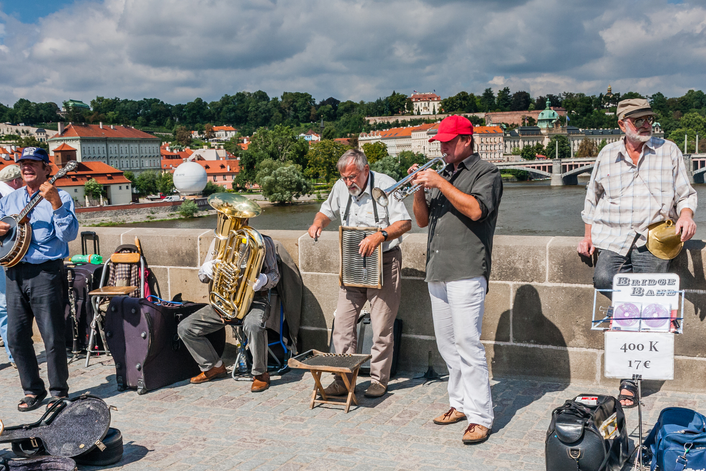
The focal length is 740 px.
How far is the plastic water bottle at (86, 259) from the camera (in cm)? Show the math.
Edge pixels: (70, 259), (102, 259)
Physical size ≈ 31.0 cm
Apparent size = 102 - 70 = 32 px
Distance = focal length × physical size / apparent size = 740 × 31.0 / 32 = 716.9 cm
